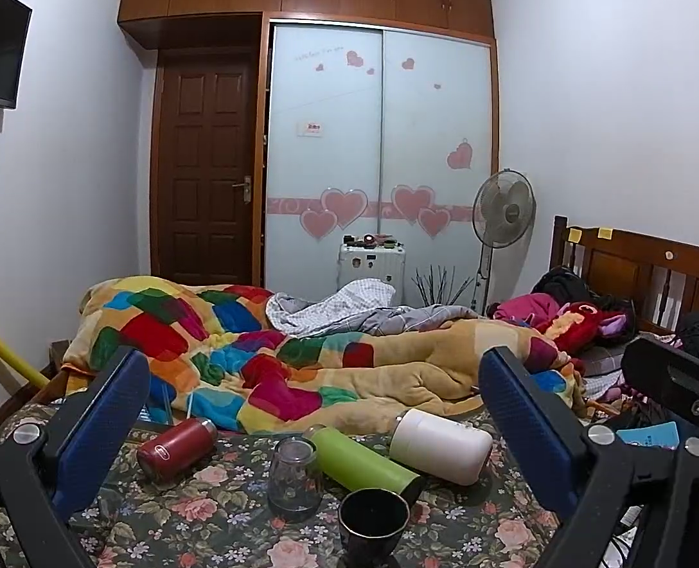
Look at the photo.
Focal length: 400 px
Would you say the surface at [613, 221] lies more than 60 cm from where the camera is? Reply YES or NO.

YES.

I need to know if the surface at [229, 119] is closer than 120 cm to the camera. Reply YES or NO.

NO.

Not the pixel distance, the real one: how far is the surface at [229, 119] from the surface at [371, 218]?

133 cm.

The surface at [409, 297] closer than 180 cm to the lens? Reply YES or NO.

NO.

Give the depth of the surface at [162, 394] relative to the camera.

76 cm.

Tell me which of the surface at [371, 218] and the surface at [111, 538] sits nearer to the lens.

The surface at [111, 538].

